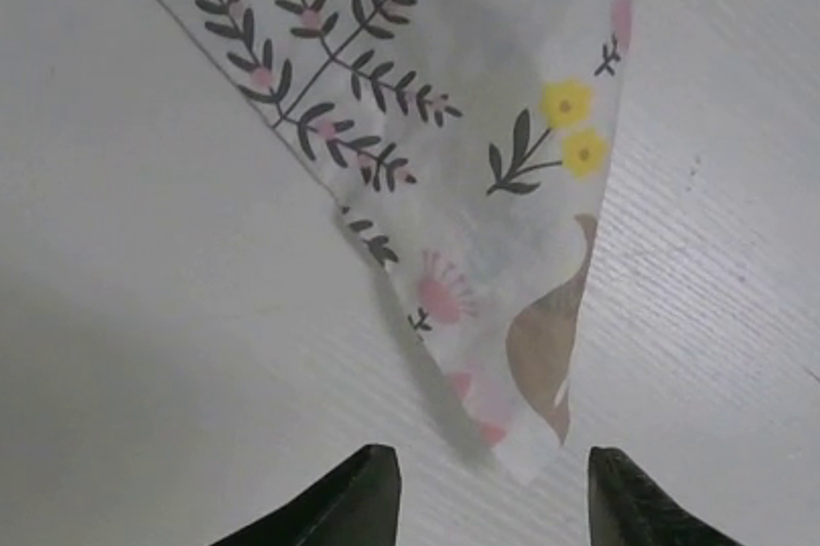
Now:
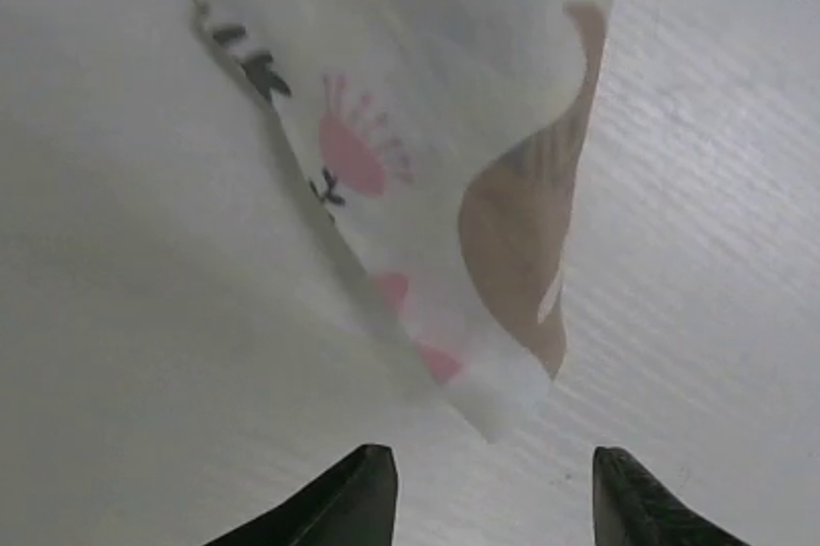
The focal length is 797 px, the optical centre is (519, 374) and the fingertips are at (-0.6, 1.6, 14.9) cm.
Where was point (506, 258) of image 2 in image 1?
[535, 364]
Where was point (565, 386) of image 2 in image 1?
[568, 455]
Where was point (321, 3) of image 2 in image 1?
[424, 209]
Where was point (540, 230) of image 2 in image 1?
[557, 345]
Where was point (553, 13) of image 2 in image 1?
[568, 220]
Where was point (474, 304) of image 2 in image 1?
[515, 393]
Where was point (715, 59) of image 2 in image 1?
[661, 235]
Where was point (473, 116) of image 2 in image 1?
[519, 278]
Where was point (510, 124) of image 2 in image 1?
[541, 283]
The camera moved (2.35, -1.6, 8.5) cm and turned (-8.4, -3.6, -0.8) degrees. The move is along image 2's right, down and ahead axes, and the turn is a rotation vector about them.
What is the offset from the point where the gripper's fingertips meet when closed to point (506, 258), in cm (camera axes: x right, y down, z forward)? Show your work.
Same point in image 1: (535, 364)
Lens distortion: small
Corrected for the turn = (535, 364) rotated by (8.4, 3.6, 0.8) degrees = (587, 246)
Shift in x = 587 - 506 = 81 px
Pixels from centre = 587 - 519 = 68 px
Depth = (focal length × move right - pixels from centre × move ahead) / shift = (797 × 2.35 - 68 × 8.5) / 81 = (1872.95 - 578) / 81 = 1294.95 / 81 = 16.0 cm
Right of the camera = (x - centre x) × depth / focal length = (506 - 519) × 16.0 / 797 = -0.3 cm
Down from the camera = (y - centre y) × depth / focal length = (258 - 374) × 16.0 / 797 = -2.3 cm
From the fingertips = (right, down, depth) - fingertips = (-0.3, -2.3, 16.0) - (-0.6, 1.6, 14.9) = (0.3, -3.9, 1.1) cm
Between the fingers? no
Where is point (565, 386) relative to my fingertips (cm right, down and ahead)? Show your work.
Same point in image 1: (568, 455)
Lens distortion: small
Corrected for the turn = (568, 455) rotated by (8.4, 3.6, 0.8) degrees = (618, 339)
Shift in x = 618 - 565 = 53 px
Pixels from centre = 618 - 519 = 99 px
Depth = (focal length × move right - pixels from centre × move ahead) / shift = (797 × 2.35 - 99 × 8.5) / 53 = (1872.95 - 841.5) / 53 = 1031.45 / 53 = 19.5 cm
Right of the camera = (x - centre x) × depth / focal length = (565 - 519) × 19.5 / 797 = 1.1 cm
Down from the camera = (y - centre y) × depth / focal length = (386 - 374) × 19.5 / 797 = 0.3 cm
From the fingertips = (right, down, depth) - fingertips = (1.1, 0.3, 19.5) - (-0.6, 1.6, 14.9) = (1.7, -1.3, 4.6) cm
Between the fingers? no
